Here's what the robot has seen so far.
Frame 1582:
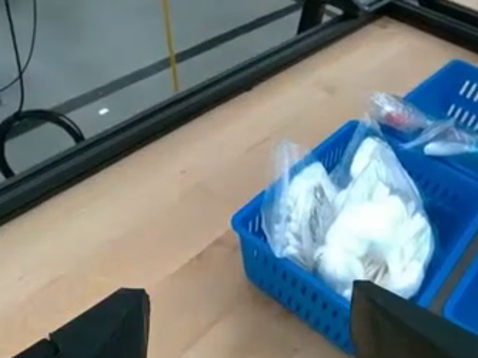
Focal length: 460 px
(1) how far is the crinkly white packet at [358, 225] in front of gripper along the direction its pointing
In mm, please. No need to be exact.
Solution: 142 millimetres.
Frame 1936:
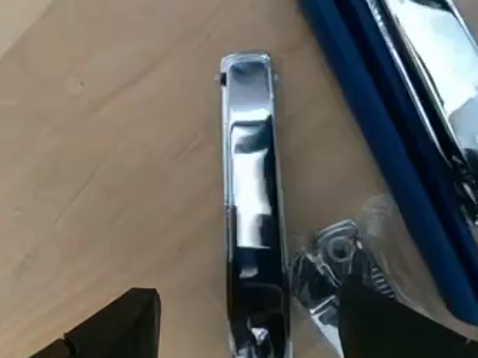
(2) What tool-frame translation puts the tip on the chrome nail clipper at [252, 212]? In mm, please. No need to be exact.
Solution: 1 millimetre right, 21 millimetres up and 2 millimetres forward.
